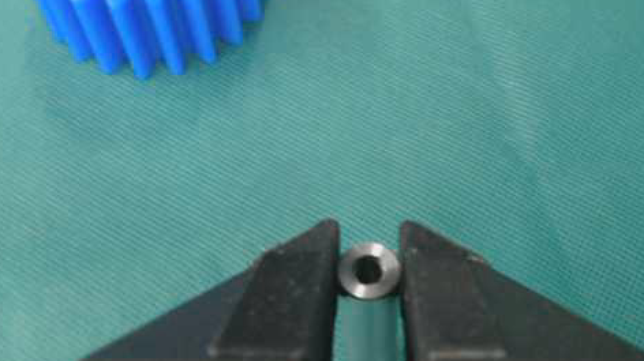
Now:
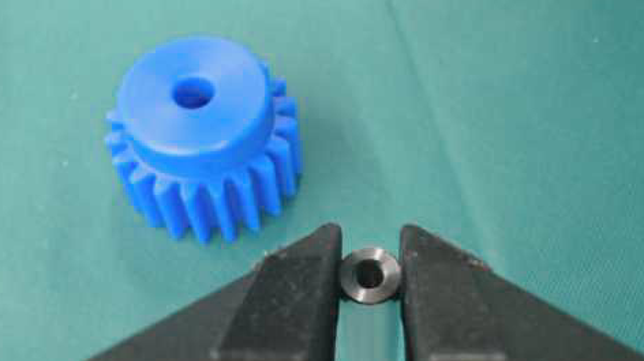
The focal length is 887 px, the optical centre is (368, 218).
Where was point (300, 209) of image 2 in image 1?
[267, 40]
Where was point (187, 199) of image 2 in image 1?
[115, 7]
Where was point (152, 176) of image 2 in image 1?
out of view
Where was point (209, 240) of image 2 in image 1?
[151, 75]
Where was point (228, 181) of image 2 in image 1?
out of view
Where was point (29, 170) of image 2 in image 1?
out of view
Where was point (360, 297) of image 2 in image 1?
moved
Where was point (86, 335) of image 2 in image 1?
out of view
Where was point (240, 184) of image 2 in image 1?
out of view
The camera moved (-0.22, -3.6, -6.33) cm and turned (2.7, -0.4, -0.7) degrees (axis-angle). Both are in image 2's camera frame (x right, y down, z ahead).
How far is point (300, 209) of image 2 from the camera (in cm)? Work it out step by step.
In image 1: (267, 40)
Lens distortion: small
Corrected for the turn = (267, 40) rotated by (-2.7, 0.4, 0.7) degrees = (276, 82)
Disparity in y = 82 − 209 = -127 px
Pixels from centre = 82 − 218 = -136 px
Depth = (focal length × move down − pixels from centre × move ahead) ÷ disparity = (887 × (-3.6) − (-136) × (-6.33)) ÷ (-127) = (-3193.2 − 860.88) ÷ (-127) = -4054.08 ÷ (-127) = 31.9 cm
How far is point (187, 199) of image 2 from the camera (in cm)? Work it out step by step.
In image 1: (115, 7)
Lens distortion: small
Corrected for the turn = (115, 7) rotated by (-2.7, 0.4, 0.7) degrees = (127, 48)
Disparity in y = 48 − 199 = -151 px
Pixels from centre = 48 − 218 = -170 px
Depth = (focal length × move down − pixels from centre × move ahead) ÷ disparity = (887 × (-3.6) − (-170) × (-6.33)) ÷ (-151) = (-3193.2 − 1076.1) ÷ (-151) = -4269.3 ÷ (-151) = 28.3 cm
